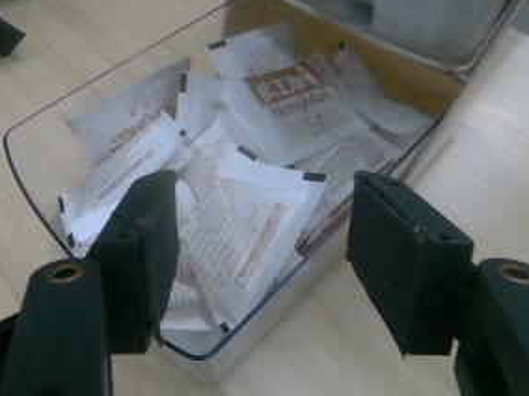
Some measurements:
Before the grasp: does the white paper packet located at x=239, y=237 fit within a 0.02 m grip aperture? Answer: No
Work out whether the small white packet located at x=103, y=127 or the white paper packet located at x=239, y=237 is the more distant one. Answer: The small white packet
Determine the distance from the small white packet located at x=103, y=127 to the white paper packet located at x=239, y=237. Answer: About 8.7 cm
